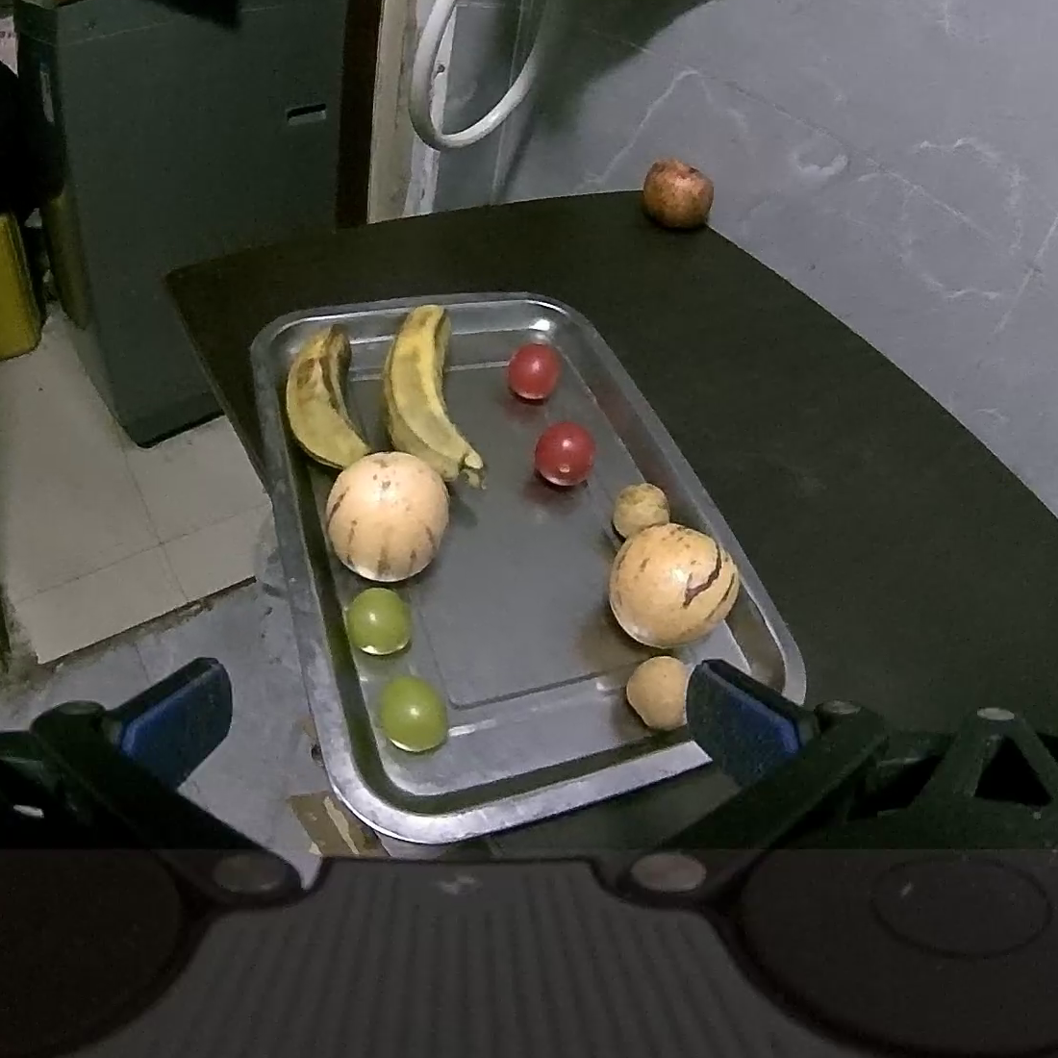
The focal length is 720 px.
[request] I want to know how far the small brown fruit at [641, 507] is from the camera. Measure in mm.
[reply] About 322 millimeters
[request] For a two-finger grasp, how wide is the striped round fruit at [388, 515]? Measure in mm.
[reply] About 49 millimeters
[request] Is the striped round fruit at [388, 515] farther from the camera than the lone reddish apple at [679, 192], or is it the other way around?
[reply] The lone reddish apple
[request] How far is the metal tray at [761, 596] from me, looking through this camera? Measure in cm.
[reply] About 30.7 centimeters
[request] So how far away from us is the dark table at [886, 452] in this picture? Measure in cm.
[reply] About 42.1 centimeters
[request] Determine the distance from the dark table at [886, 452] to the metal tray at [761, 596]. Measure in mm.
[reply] About 202 millimeters
